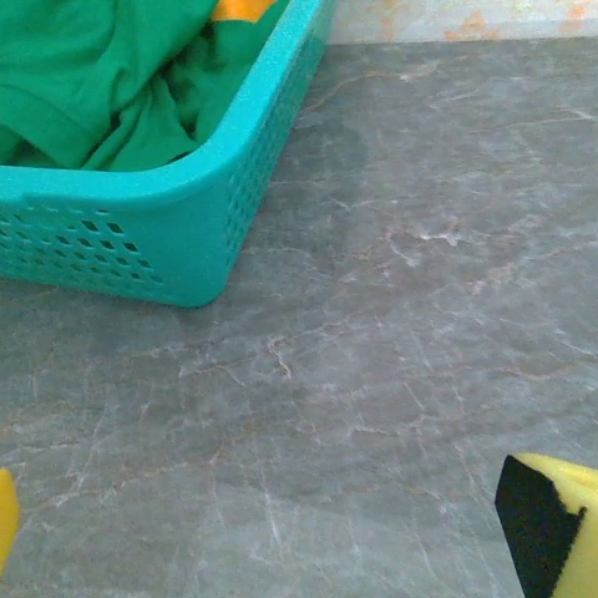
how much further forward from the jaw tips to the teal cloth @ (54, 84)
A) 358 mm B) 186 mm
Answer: B
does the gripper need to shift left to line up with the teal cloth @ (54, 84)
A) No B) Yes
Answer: B
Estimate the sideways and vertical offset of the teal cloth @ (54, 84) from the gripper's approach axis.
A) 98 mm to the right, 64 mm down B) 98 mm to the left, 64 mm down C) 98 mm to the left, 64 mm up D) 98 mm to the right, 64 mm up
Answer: C
